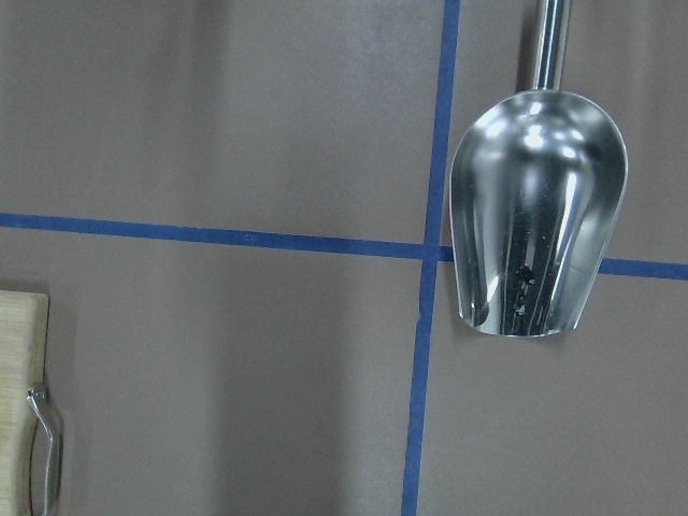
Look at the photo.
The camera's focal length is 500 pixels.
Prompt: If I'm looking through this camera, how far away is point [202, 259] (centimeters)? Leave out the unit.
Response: 33.8

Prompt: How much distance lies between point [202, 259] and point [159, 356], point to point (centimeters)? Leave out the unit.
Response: 7.3

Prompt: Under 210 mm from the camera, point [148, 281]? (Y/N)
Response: N

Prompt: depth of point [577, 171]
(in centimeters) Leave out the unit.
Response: 27.6

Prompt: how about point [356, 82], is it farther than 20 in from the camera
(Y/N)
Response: N

